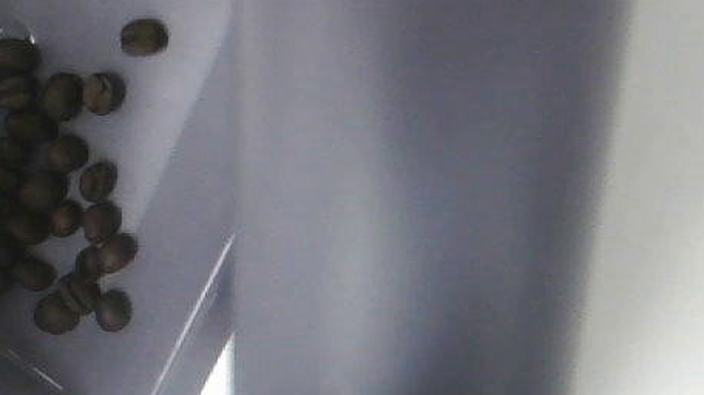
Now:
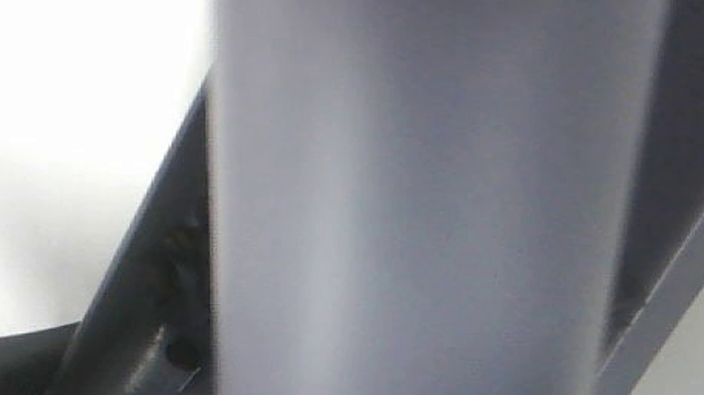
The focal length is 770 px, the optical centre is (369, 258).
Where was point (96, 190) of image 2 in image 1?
out of view
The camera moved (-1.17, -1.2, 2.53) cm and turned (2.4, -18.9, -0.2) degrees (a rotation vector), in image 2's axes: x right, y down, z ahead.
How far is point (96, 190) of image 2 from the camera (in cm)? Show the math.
In image 1: out of view, so can't triangulate
Depth ≈ 21.2 cm
